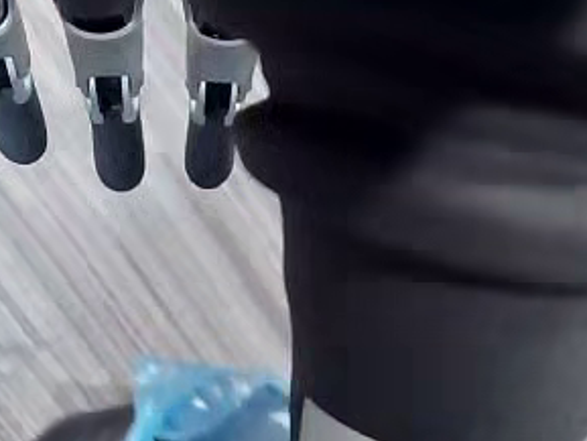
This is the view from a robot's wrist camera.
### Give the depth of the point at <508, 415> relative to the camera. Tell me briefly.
Around 7 cm.

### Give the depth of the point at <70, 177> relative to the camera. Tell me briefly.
Around 65 cm.

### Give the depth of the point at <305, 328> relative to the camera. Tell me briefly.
Around 7 cm.

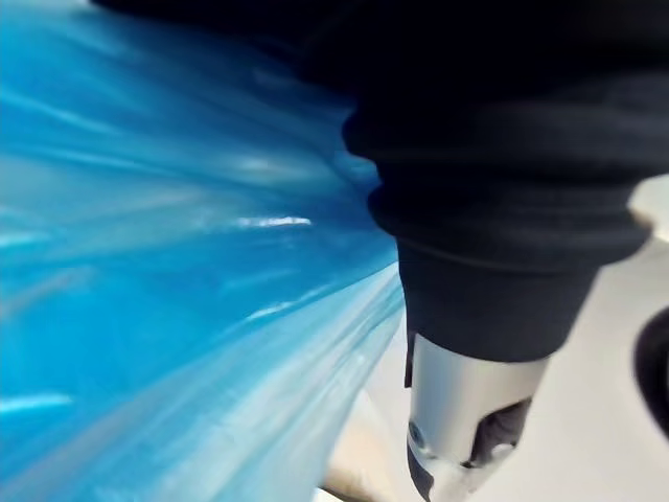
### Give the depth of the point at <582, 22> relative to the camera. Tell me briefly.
Around 6 cm.

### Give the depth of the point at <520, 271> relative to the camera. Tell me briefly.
Around 12 cm.

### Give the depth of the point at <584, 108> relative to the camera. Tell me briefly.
Around 10 cm.

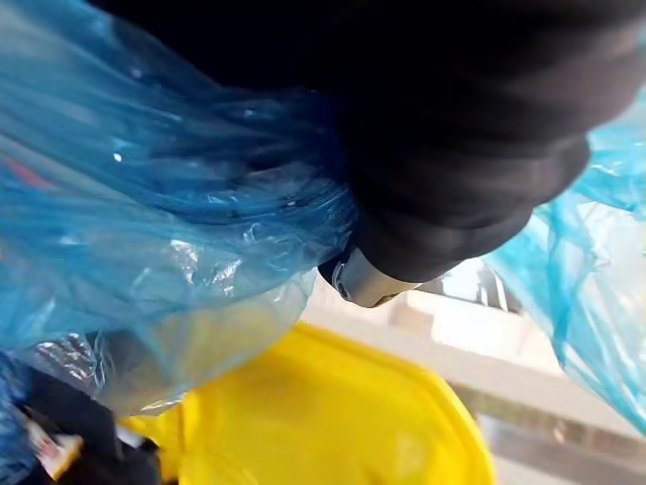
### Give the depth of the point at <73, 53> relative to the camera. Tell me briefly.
Around 13 cm.

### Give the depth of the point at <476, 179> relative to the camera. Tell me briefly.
Around 6 cm.

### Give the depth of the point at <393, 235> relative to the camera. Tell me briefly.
Around 8 cm.

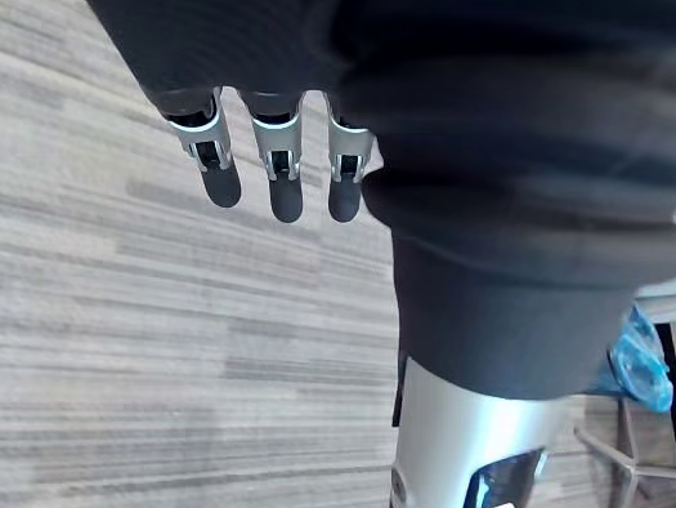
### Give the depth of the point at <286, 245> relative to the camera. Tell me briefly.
Around 72 cm.

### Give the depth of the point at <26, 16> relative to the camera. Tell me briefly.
Around 58 cm.

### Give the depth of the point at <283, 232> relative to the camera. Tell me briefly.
Around 72 cm.

